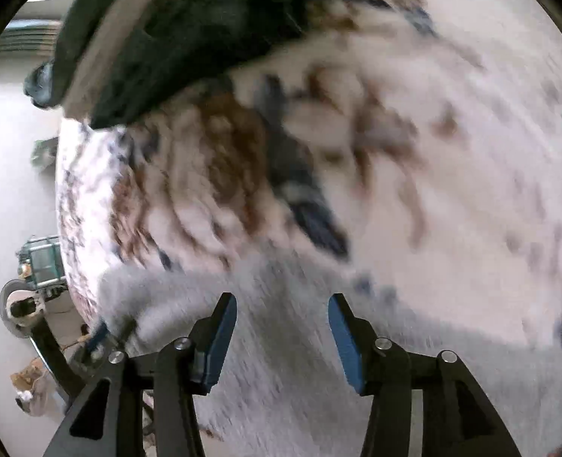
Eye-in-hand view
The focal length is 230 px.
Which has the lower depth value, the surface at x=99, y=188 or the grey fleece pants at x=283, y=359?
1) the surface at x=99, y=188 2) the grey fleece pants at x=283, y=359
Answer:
2
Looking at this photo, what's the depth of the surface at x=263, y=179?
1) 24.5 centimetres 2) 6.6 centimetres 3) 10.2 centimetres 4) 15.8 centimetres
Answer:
4
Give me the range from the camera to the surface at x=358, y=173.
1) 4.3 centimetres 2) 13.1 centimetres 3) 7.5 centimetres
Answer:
2
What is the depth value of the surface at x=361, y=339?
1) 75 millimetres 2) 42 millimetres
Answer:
1
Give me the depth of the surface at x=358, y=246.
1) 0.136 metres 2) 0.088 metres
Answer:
1
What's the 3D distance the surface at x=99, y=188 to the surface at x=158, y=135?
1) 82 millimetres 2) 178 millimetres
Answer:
2
